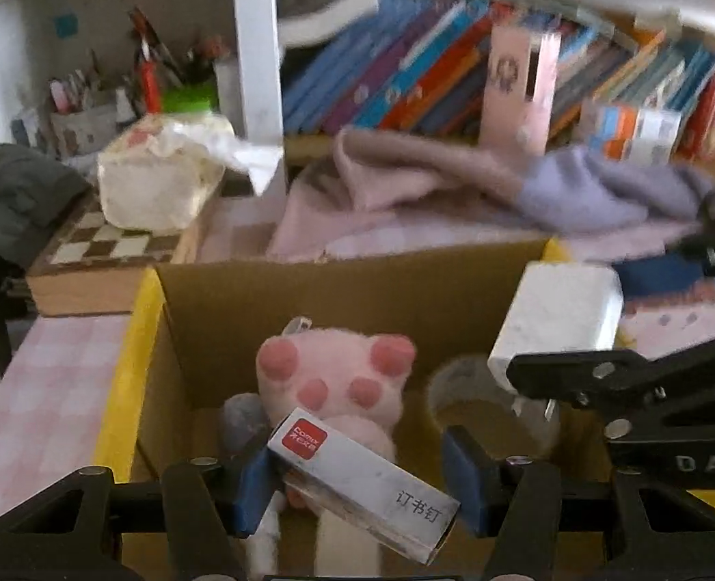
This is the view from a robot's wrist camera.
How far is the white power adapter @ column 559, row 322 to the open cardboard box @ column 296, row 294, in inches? The distance is about 6.1 inches.
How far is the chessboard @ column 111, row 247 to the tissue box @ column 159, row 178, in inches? The distance is about 3.0 inches.
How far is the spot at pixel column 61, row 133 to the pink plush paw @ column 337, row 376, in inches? The distance is about 25.8 inches.
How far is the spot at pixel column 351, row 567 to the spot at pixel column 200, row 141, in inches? The distance is about 12.9 inches.
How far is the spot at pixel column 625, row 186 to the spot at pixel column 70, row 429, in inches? The distance is about 23.8 inches.
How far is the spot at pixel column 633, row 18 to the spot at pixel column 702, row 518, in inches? The distance is about 31.1 inches.
